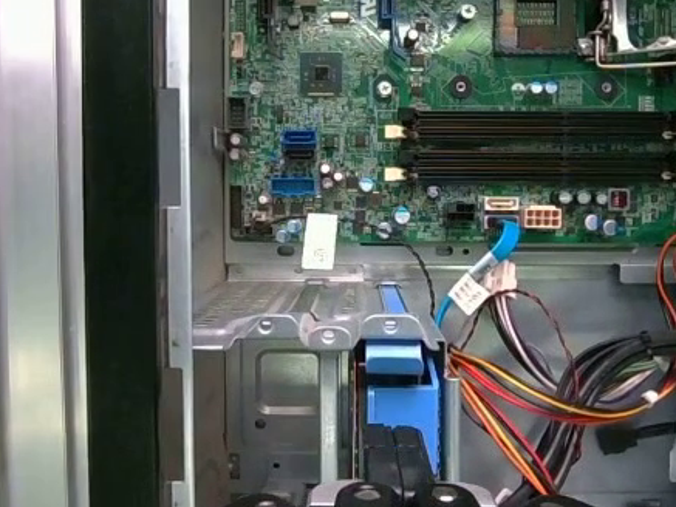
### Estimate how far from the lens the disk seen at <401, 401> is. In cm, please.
18.0 centimetres

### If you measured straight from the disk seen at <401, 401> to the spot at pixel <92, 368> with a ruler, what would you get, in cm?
8.6 centimetres

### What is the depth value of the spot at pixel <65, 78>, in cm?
33.5 centimetres

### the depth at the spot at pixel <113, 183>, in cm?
16.1 centimetres

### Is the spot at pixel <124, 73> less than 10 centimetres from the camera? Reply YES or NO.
NO

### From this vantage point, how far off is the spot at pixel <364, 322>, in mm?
179 millimetres

